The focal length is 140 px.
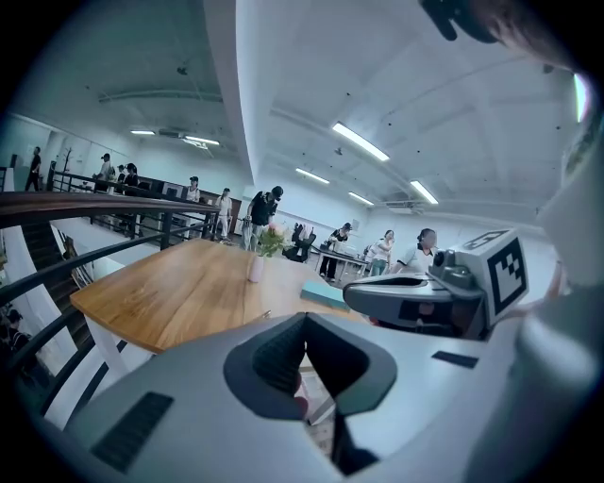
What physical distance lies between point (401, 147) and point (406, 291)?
3.91 metres

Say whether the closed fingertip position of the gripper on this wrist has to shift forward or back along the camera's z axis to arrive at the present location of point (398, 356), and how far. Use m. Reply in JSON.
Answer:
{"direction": "back", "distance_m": 0.067}

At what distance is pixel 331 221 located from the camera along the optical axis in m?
5.58

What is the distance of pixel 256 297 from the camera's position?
50.4 cm

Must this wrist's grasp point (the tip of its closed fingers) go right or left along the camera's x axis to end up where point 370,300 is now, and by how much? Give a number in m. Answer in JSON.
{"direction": "right", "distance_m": 0.051}

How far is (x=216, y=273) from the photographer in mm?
577

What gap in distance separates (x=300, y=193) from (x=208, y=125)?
3923mm

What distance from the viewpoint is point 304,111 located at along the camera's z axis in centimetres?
238.3

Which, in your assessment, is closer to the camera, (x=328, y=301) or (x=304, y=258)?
(x=328, y=301)

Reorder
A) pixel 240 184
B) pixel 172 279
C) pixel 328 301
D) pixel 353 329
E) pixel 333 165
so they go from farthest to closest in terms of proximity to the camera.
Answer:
pixel 240 184 > pixel 333 165 > pixel 328 301 > pixel 172 279 > pixel 353 329

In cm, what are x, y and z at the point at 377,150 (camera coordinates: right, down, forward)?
(129.2, -157.8, 203.8)

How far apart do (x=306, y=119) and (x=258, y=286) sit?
347.1cm

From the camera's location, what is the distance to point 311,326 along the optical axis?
8.9 cm

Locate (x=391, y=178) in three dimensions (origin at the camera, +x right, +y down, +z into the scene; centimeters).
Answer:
(255.2, -180.9, 349.0)

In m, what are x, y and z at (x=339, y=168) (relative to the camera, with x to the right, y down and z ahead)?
(1.225, -2.421, 4.297)

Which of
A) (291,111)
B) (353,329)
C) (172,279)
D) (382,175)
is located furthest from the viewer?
(382,175)

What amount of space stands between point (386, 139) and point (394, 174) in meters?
1.19

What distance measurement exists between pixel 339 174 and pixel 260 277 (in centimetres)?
501.3

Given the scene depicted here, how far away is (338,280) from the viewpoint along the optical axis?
3.42 meters

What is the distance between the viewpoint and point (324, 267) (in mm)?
3359

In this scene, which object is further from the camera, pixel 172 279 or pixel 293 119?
pixel 293 119

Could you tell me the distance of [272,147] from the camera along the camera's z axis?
401.0 cm

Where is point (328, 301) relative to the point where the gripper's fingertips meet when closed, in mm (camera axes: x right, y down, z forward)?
(113, 216, 497)

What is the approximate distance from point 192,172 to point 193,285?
6.12 meters

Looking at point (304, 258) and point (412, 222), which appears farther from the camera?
point (412, 222)

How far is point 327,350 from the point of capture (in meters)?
0.07

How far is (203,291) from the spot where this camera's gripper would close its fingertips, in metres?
0.48
